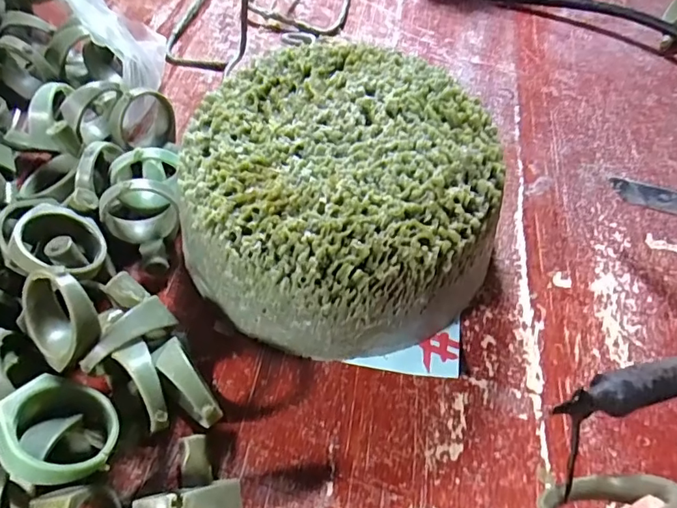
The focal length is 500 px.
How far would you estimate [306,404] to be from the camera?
0.156 metres

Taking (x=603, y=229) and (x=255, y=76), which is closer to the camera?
(x=255, y=76)

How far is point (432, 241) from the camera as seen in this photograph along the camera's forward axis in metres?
0.138

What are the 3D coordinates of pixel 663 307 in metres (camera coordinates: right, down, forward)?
(0.115, 0.019, 0.178)

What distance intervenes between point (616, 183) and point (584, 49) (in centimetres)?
10.9

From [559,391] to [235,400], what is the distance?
0.336 feet

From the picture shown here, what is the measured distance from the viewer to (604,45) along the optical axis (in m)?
0.257

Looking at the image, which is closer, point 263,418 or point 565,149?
point 263,418

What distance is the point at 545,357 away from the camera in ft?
0.546

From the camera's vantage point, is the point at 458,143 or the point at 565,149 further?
the point at 565,149

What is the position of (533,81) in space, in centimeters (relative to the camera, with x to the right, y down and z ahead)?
(9.3, -8.2, 24.0)

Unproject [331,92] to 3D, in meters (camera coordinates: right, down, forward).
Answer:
(-0.002, -0.053, 0.165)

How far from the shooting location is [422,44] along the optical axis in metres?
0.253

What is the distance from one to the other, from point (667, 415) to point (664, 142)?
126 mm

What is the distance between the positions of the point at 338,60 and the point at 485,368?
0.116m

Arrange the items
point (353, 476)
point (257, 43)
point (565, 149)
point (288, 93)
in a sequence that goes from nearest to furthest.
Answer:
point (353, 476) → point (288, 93) → point (565, 149) → point (257, 43)

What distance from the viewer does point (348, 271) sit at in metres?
0.135

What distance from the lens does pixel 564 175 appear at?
210mm

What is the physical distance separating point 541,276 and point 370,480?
0.095 m

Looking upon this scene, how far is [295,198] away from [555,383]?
10.2 centimetres

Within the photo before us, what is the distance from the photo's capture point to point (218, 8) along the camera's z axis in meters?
0.264

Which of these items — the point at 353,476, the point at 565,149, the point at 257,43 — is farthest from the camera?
the point at 257,43

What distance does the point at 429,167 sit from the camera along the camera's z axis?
149mm
